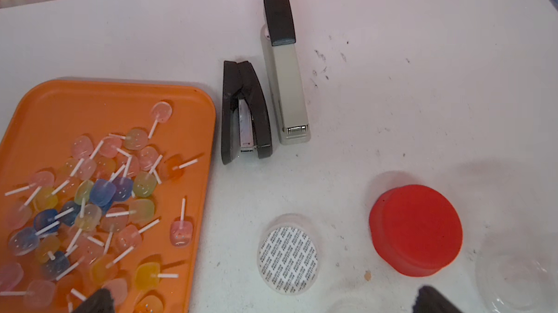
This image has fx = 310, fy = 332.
In the camera image, which way does the gripper travel when it goes straight from the white printed liner over to the red lid: right or left? Answer: right
Suppose the image were accidentally flipped horizontally. Would the beige stapler at [285, 77] then show up to the left or right of the red lid? Answer: right
Viewed upside down, would the white printed liner look higher in the photo than the black stapler at [244, 114]? Answer: yes
Reading the picture as a north-up map, is the white printed liner further south than the beige stapler at [285, 77]? Answer: yes
